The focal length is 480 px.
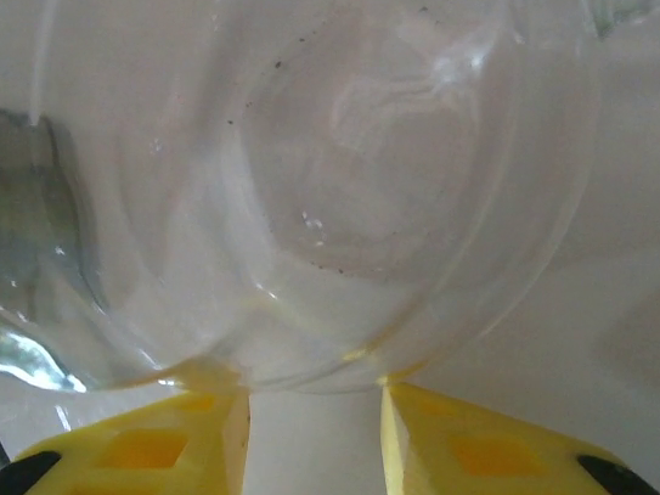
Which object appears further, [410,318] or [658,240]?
[410,318]

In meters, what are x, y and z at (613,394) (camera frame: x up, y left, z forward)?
(-0.025, -0.048, 0.084)

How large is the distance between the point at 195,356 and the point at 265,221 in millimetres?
45

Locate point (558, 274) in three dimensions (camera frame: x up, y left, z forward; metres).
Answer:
(-0.005, -0.041, 0.088)

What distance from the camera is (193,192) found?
14.1 centimetres

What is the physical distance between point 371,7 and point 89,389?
149mm

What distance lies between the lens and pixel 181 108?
144 millimetres

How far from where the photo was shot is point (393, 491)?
0.085m

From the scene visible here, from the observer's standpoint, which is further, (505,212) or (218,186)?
(218,186)

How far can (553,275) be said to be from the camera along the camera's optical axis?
0.089 m

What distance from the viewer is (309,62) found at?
118 millimetres

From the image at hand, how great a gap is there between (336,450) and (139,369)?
71 mm

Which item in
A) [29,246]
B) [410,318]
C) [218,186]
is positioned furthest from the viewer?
[29,246]

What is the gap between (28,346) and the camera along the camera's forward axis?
0.173 meters

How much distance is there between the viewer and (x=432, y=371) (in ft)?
0.328

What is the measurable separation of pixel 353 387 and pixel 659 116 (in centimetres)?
7.8

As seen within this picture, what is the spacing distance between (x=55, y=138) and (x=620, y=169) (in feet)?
0.611

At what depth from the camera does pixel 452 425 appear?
74mm

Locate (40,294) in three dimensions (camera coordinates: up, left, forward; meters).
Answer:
(-0.018, 0.109, 0.175)

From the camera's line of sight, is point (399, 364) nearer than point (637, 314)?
No

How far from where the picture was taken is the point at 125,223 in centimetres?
15.7

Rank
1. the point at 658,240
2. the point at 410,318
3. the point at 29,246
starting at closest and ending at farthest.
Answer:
the point at 658,240
the point at 410,318
the point at 29,246
